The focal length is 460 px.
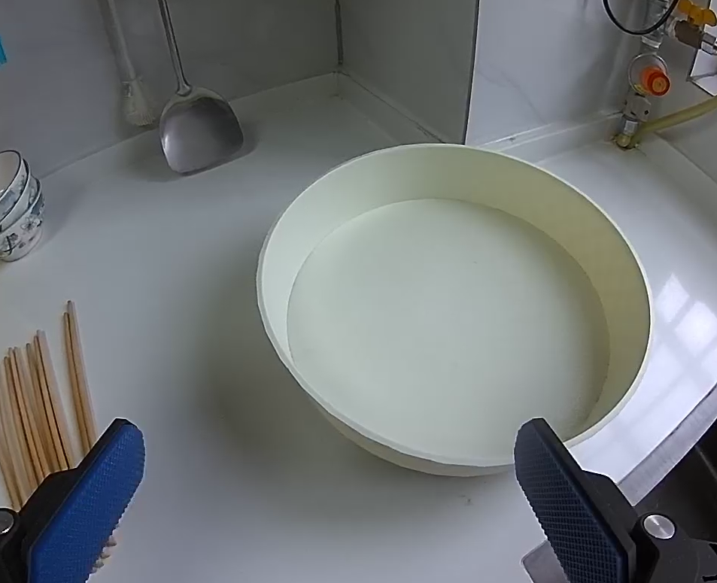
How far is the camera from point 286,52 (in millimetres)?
560

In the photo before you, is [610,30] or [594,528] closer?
[594,528]

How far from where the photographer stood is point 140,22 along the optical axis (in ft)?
1.408

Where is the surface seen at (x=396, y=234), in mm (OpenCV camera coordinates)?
(34, -51, 411)

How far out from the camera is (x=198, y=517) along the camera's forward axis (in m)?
0.280

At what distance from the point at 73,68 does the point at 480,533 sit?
61.8cm

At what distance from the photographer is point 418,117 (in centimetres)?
51.0

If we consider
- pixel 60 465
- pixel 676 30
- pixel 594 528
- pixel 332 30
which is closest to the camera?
pixel 594 528

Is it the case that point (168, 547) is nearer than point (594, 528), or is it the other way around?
point (594, 528)

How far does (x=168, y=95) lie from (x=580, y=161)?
1.734ft

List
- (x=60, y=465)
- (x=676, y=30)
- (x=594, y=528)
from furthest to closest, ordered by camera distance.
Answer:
(x=676, y=30)
(x=60, y=465)
(x=594, y=528)

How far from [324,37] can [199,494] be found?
1.882 feet

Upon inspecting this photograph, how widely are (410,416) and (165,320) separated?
23.3 cm

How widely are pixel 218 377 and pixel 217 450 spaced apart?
63mm

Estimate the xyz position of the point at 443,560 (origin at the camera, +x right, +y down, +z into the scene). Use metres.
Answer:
(0.058, 0.175, 0.262)

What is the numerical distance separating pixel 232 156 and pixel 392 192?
9.28 inches

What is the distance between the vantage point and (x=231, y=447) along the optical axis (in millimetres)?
315

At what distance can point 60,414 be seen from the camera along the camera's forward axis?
32.5cm

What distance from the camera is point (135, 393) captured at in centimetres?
34.3

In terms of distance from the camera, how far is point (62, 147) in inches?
19.03

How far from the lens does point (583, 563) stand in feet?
0.232

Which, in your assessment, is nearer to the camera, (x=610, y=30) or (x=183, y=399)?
(x=183, y=399)

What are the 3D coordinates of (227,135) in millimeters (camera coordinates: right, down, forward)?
(-153, -186, 511)
